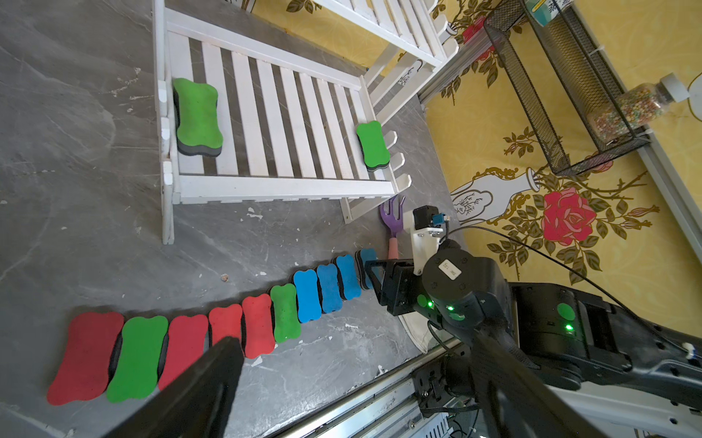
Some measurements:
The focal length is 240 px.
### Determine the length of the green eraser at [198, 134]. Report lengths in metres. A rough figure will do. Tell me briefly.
About 0.07 metres, I think.

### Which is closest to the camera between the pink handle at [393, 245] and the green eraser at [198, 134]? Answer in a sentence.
The green eraser is in front.

